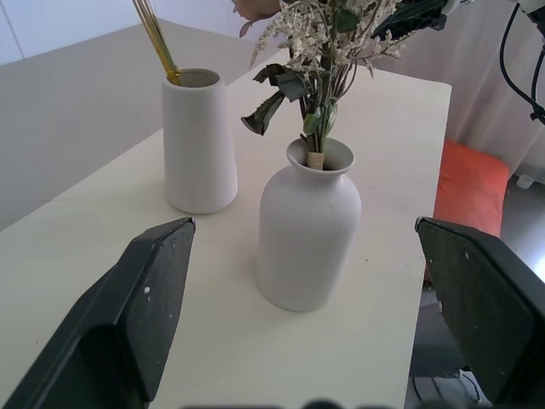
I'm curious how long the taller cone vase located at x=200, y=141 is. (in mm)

My estimate is 146 mm.

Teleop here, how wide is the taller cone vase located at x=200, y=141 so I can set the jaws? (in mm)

About 66 mm, judging by the image.

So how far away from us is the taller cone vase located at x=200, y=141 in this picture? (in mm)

Somewhere near 317 mm.

